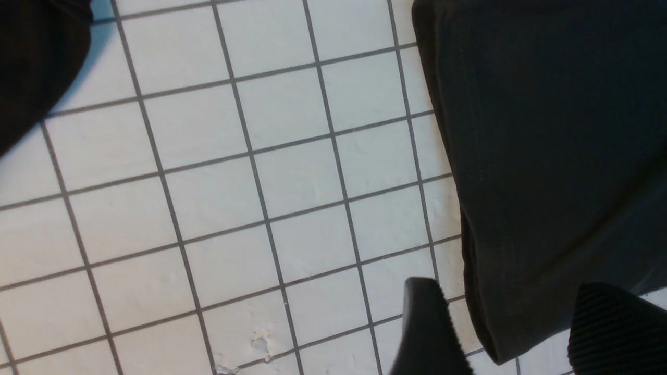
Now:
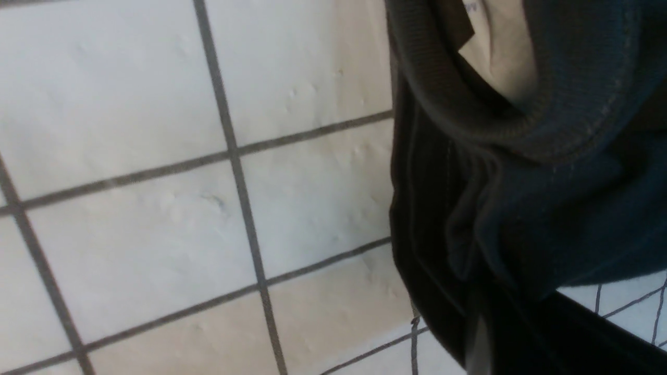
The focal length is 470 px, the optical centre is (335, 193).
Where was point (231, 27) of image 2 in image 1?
[459, 315]
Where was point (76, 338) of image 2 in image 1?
out of view
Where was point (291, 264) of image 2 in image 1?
out of view
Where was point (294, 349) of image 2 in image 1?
out of view
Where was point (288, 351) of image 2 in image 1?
out of view
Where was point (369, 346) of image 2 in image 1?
out of view
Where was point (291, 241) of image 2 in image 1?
out of view
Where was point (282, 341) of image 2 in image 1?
out of view
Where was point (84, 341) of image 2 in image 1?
out of view
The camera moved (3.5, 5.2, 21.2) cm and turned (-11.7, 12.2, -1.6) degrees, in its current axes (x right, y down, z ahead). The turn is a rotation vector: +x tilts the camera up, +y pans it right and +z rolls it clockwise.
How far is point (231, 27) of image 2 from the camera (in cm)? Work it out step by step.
In image 1: (459, 315)
Lens distortion: small
Corrected for the turn = (459, 315) rotated by (11.7, -12.2, 1.6) degrees = (352, 216)
Parallax in y = 216 − 27 = 189 px
Pixels from centre = 216 − 193 = 23 px
Depth = (focal length × move down − pixels from centre × move ahead) / parallax = (470 × 5.2 − 23 × 21.2) / 189 = (2444 − 487.6) / 189 = 1956.4 / 189 = 10.4 cm
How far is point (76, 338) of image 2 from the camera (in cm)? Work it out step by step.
In image 1: out of view, so can't triangulate
Estimated depth ≈ 11.6 cm
